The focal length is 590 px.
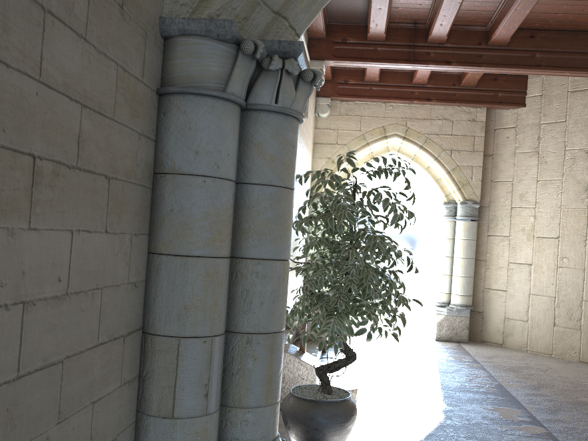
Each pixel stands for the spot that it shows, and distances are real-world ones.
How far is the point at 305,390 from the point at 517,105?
533 centimetres

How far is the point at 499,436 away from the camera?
3.60 meters

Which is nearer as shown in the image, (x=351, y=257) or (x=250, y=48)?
(x=250, y=48)

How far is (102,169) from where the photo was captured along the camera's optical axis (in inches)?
55.1

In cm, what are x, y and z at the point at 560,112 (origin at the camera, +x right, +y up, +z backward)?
(309, 125, -682)

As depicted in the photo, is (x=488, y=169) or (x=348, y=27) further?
(x=488, y=169)

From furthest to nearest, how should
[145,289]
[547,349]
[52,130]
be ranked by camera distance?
1. [547,349]
2. [145,289]
3. [52,130]

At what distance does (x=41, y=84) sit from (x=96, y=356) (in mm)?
657

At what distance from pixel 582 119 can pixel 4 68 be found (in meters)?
6.79

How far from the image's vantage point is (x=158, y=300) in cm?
169

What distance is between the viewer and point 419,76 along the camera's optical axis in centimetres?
696

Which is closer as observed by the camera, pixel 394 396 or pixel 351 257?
pixel 351 257

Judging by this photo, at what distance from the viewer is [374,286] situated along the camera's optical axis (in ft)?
10.3

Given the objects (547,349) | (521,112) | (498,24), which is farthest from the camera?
(521,112)

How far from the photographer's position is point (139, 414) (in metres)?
1.70

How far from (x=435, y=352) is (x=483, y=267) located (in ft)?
5.07

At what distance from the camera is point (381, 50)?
589 cm

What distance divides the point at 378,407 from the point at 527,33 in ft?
12.8

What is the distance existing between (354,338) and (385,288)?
4.06 metres

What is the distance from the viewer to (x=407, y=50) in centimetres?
586

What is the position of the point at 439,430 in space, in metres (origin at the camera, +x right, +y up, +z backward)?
(0.91, -1.31, -3.63)

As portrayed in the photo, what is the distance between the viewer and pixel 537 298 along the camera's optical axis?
6839 millimetres

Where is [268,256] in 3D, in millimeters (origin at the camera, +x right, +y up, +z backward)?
(-81, -112, -1846)
